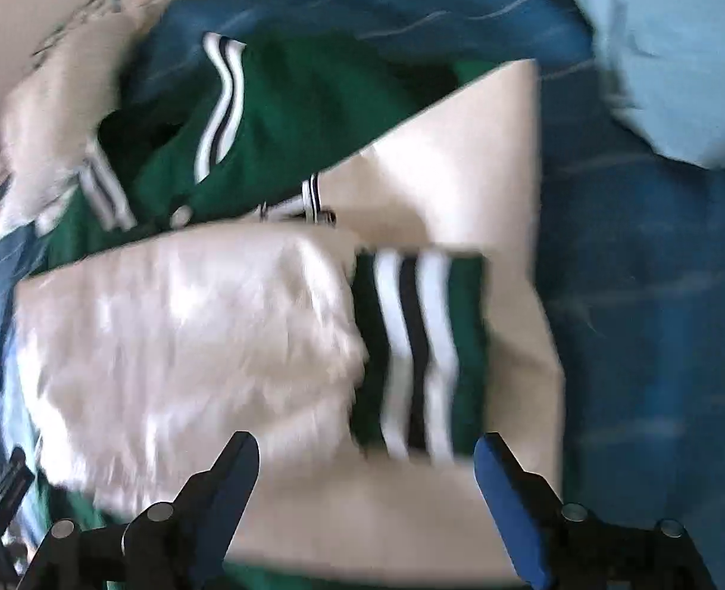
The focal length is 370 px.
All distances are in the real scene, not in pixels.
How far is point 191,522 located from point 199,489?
0.012 meters

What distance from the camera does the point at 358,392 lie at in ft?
0.539

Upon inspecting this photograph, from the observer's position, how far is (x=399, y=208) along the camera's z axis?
0.190 metres

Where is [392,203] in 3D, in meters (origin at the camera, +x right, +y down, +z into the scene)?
(0.016, -0.049, 0.192)

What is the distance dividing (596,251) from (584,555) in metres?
0.169

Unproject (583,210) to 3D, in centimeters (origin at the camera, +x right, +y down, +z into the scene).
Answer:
(12.6, -5.3, 18.0)

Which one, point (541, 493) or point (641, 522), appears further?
point (641, 522)

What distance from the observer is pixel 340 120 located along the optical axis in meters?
0.210

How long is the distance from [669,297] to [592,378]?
0.235 ft

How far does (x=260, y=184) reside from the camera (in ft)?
0.715

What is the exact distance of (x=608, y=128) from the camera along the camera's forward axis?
175 mm

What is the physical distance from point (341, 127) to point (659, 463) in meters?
0.276

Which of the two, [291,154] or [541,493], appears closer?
[541,493]

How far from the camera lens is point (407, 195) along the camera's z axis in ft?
0.621

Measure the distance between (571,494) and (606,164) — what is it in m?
0.195

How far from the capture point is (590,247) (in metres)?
0.176

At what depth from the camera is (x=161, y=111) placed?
10.84 inches

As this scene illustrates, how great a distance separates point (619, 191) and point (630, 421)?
0.440ft

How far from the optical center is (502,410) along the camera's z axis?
0.158 meters

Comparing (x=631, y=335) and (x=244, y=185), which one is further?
(x=244, y=185)

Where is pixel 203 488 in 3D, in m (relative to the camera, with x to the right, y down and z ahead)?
(-0.041, 0.048, 0.077)
